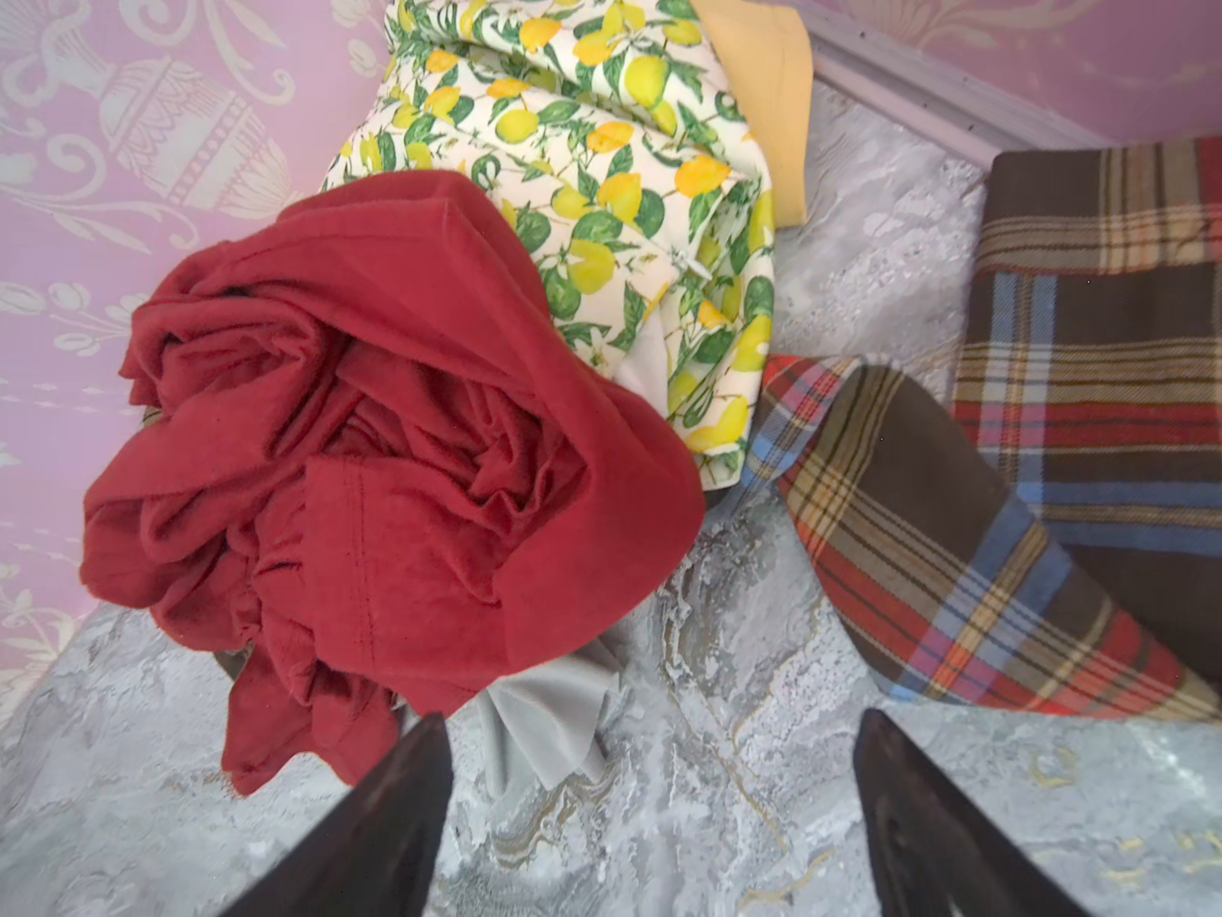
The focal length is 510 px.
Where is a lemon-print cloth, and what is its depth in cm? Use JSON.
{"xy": [575, 103], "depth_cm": 25.6}
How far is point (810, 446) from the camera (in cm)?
20.0
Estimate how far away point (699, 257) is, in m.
0.219
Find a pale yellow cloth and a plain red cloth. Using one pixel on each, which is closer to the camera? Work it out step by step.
Pale yellow cloth: pixel (758, 36), depth ≈ 26.2 cm
Plain red cloth: pixel (396, 498), depth ≈ 21.0 cm
Comparison: 21.0 < 26.2
Closer to the camera: plain red cloth
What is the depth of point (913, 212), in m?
0.232
